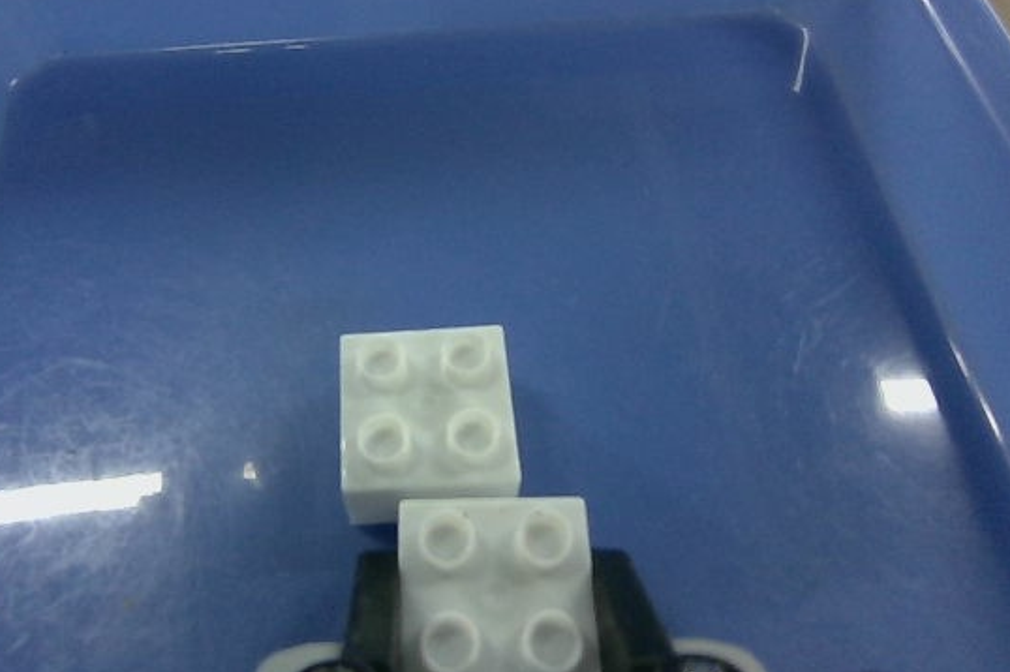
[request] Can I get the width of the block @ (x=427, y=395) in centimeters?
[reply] ~3.1 centimeters.
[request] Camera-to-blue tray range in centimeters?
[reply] ~22.3 centimeters.
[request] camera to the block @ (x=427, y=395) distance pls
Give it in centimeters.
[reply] ~16.1 centimeters.
